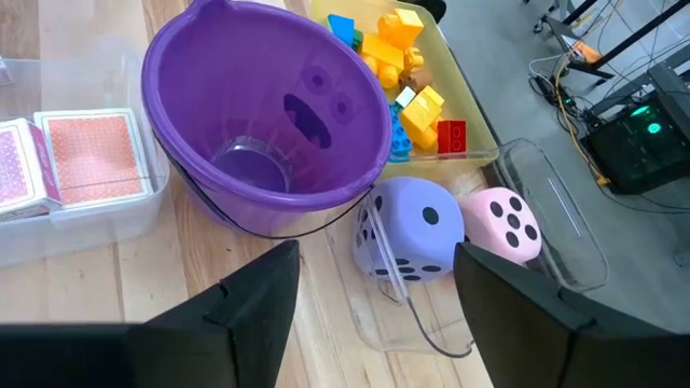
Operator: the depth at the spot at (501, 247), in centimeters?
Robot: 33.7 centimeters.
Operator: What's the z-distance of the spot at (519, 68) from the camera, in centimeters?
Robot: 267.9 centimeters.
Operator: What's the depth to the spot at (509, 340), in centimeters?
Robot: 7.7 centimeters.
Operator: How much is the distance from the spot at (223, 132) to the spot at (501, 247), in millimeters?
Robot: 288 millimeters.
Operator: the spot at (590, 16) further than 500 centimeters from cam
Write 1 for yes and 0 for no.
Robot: 0
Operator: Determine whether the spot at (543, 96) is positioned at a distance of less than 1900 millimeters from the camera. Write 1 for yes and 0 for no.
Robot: 0
